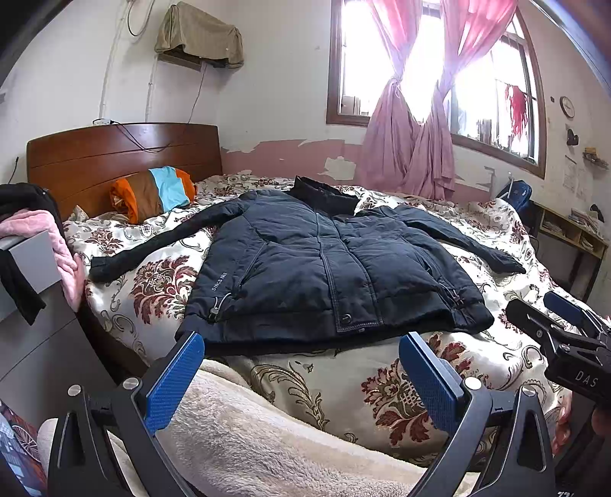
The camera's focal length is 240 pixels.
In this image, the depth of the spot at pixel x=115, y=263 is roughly 433 mm.
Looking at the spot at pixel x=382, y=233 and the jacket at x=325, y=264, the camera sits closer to the jacket at x=325, y=264.
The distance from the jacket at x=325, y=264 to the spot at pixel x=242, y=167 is 1617 mm.
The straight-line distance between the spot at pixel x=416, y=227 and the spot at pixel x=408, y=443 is 526 mm.
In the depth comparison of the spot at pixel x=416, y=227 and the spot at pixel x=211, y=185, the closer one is the spot at pixel x=416, y=227.
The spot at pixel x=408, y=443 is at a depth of 221 mm.
